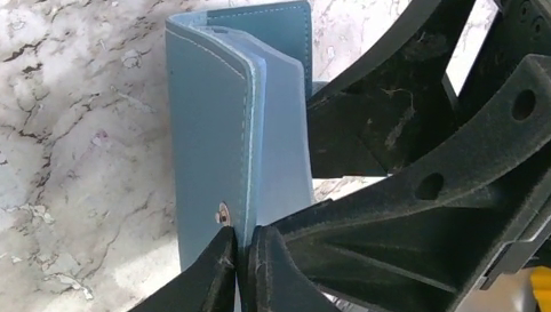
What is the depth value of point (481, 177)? 0.128 meters.
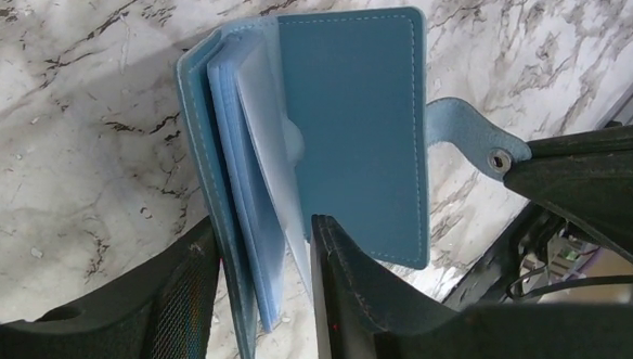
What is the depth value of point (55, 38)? 0.145 meters.
